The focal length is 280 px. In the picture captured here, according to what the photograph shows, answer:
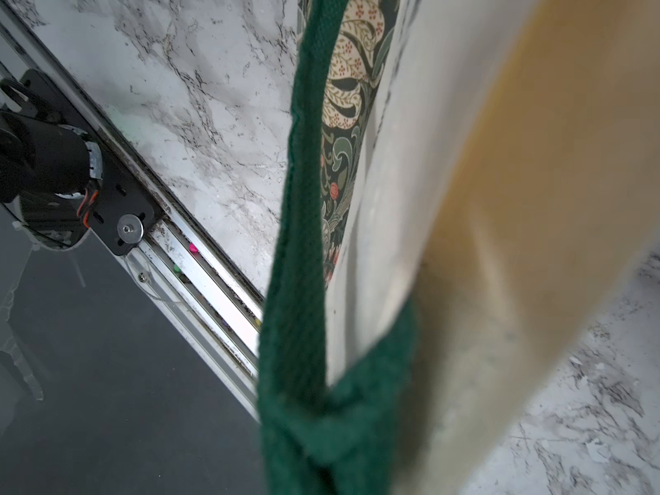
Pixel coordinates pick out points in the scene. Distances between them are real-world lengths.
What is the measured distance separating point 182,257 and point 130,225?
5.8cm

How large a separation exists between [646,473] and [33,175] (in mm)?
623

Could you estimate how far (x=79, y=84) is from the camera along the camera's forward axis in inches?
12.20

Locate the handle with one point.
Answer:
(295, 257)

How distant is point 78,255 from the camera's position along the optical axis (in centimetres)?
32.4

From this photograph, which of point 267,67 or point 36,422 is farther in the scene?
point 36,422

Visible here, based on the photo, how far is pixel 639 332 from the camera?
25.1 centimetres

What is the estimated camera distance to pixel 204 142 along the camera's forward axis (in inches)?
11.60

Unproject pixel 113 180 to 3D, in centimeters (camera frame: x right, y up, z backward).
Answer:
(-22.8, 6.6, -30.0)

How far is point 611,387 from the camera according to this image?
26.0cm

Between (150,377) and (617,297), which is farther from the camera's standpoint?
(150,377)

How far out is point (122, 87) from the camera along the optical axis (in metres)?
0.30

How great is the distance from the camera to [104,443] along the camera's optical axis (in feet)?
1.13

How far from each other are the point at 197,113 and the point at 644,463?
0.56 m

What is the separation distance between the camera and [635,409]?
25.9 cm

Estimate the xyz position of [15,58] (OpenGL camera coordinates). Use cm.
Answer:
(-34.3, 19.2, -31.3)

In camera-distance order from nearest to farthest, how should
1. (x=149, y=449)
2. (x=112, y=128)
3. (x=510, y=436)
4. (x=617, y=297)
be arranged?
(x=617, y=297), (x=510, y=436), (x=112, y=128), (x=149, y=449)

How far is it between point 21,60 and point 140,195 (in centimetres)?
19.6
